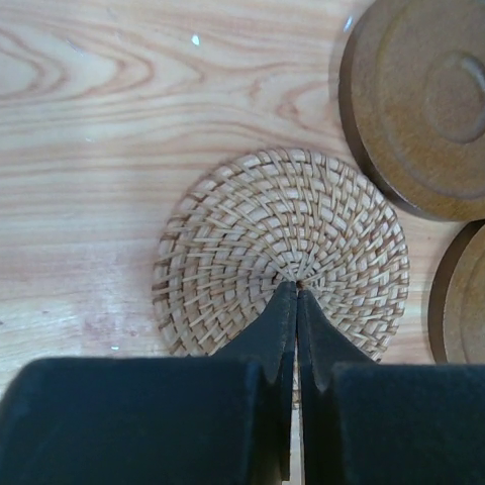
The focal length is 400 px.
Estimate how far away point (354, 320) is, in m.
0.173
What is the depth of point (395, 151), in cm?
16.5
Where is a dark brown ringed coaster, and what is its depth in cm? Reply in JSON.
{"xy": [448, 83], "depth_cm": 17.1}
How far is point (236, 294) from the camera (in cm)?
15.7
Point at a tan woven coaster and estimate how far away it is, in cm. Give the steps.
Position in the image: (275, 216)
Edges: (158, 251), (406, 255)
Size in pixels = √((406 − 158)² + (255 − 251)²) = 248 px
Physical size ≈ 10.5 cm
Distance = focal length × physical size ÷ size in pixels = 400 × 10.5 ÷ 248 = 16.9 cm
